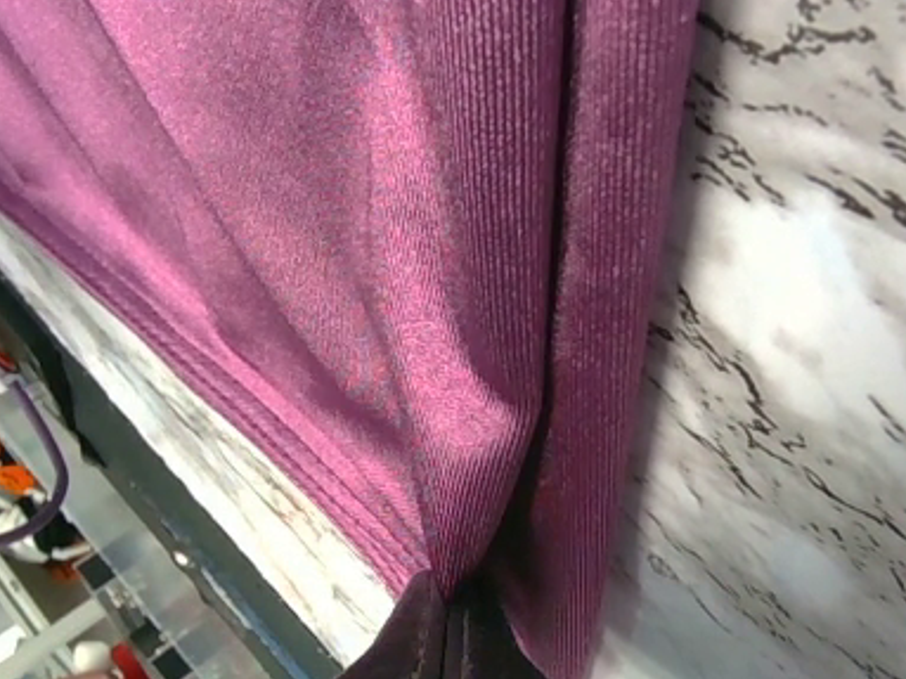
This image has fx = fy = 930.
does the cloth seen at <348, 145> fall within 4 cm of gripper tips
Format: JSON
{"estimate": false}
